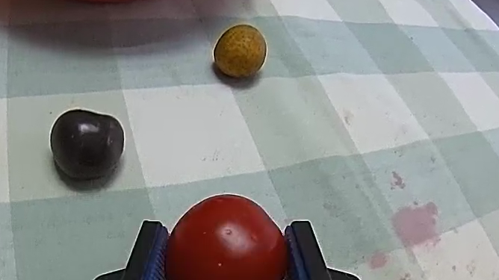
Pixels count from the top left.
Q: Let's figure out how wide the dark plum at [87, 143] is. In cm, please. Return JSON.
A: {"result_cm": 2.8}
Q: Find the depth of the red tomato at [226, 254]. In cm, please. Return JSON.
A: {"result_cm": 10.6}
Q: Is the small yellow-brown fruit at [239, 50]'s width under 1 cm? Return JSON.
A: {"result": false}
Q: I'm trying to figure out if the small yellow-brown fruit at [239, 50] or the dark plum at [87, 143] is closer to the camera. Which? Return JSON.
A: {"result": "dark plum"}
